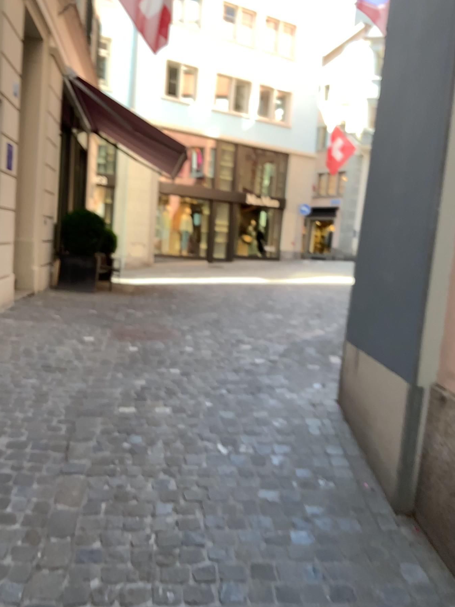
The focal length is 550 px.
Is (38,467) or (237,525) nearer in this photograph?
(237,525)

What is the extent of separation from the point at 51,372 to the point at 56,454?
1.25 meters

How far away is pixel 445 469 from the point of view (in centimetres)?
221

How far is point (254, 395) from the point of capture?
3.68 meters

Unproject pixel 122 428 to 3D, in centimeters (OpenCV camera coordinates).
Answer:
(-59, 70, 309)

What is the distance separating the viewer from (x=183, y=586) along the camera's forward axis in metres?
1.95

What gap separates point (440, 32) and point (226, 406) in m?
2.34

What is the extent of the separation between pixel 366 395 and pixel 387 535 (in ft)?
2.83

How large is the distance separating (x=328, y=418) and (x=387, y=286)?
95 centimetres

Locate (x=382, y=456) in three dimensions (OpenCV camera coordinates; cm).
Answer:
(78, 77, 278)

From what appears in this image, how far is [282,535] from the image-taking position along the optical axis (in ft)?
7.47

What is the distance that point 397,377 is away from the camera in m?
2.61

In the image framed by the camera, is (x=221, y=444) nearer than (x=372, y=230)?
Yes

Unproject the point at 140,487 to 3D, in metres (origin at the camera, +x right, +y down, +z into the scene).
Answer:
(-0.40, 0.84, 2.53)

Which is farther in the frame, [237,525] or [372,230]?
[372,230]

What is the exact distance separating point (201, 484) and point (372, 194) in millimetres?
1858

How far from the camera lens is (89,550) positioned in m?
2.10

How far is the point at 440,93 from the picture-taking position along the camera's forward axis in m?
2.42

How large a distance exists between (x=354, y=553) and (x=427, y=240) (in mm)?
1355

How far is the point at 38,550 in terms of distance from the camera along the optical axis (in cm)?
208

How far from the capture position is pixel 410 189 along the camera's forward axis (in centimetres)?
263

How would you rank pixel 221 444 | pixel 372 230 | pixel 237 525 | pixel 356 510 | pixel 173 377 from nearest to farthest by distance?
pixel 237 525 → pixel 356 510 → pixel 221 444 → pixel 372 230 → pixel 173 377

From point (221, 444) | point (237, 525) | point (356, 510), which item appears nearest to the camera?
point (237, 525)
